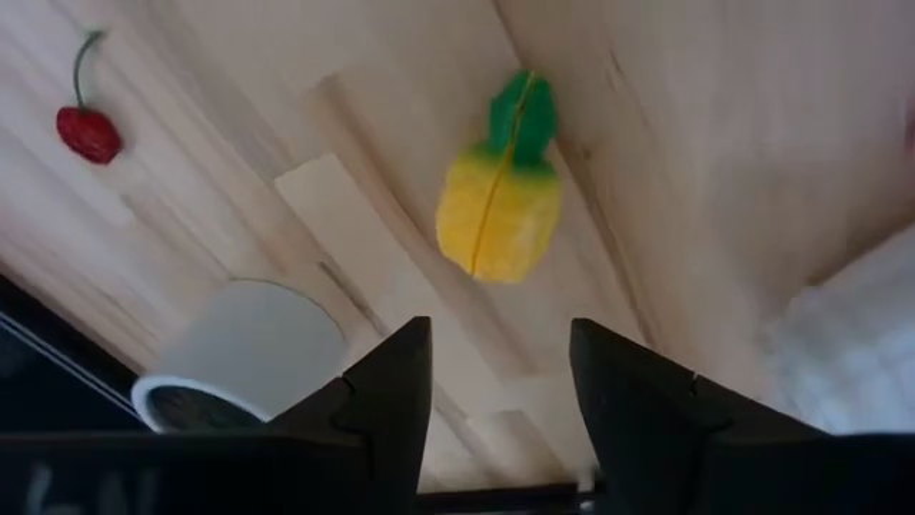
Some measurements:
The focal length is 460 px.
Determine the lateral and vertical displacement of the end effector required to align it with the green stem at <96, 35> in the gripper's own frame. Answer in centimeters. left by 16.9, up by 8.0
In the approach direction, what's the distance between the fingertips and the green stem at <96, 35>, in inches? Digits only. 4.9
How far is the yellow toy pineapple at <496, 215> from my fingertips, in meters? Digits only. 0.071
